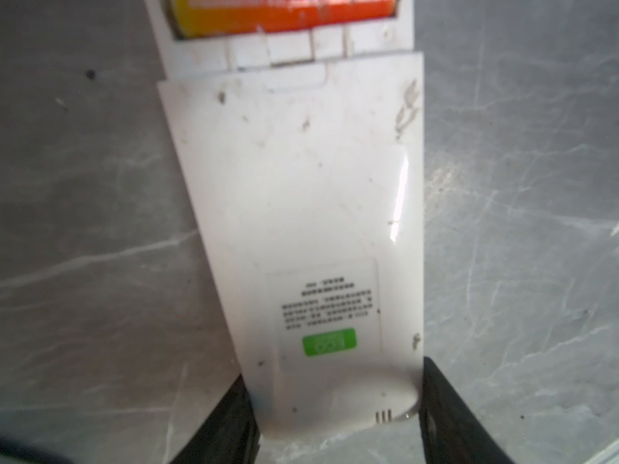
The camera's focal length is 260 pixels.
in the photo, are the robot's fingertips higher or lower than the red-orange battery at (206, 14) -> Lower.
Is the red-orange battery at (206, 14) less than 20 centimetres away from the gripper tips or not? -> Yes.
